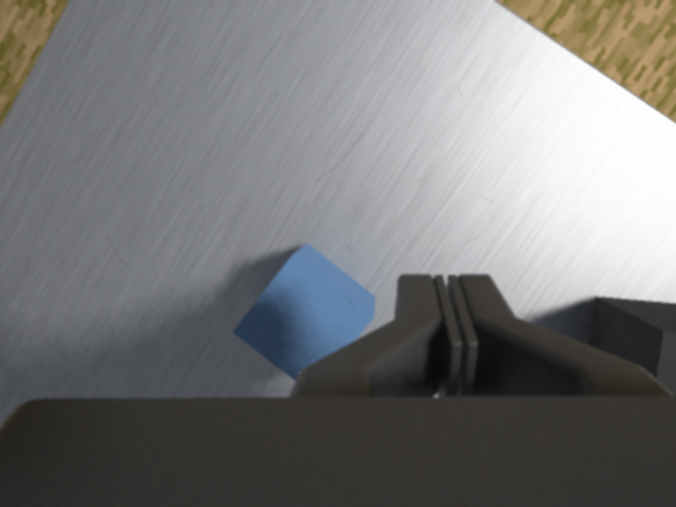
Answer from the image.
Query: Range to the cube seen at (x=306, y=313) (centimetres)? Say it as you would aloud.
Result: Twenty-two centimetres.
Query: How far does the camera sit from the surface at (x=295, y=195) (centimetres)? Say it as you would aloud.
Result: Twenty-six centimetres.
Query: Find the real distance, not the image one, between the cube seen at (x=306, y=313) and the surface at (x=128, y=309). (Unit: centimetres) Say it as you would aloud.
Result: Ten centimetres.
